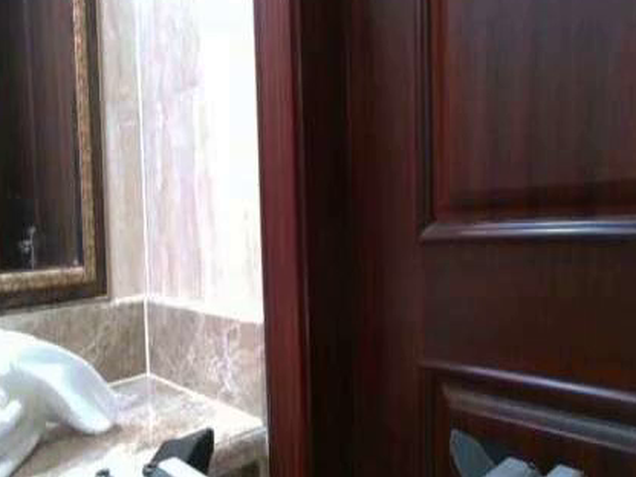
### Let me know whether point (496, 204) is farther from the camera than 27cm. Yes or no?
yes

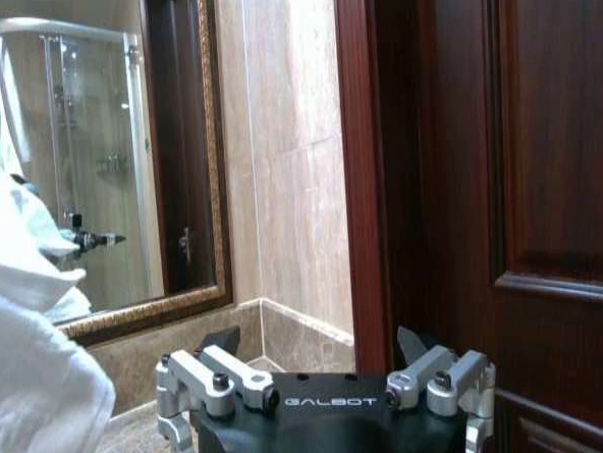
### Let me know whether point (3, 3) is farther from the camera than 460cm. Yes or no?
no

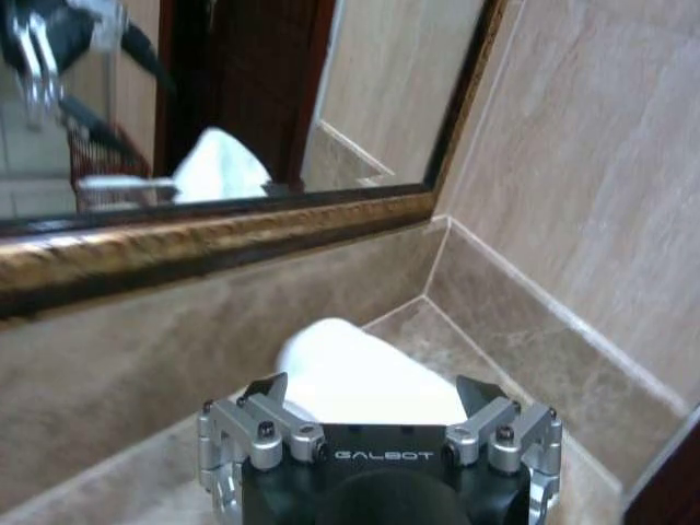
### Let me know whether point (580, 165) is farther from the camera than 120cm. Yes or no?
no

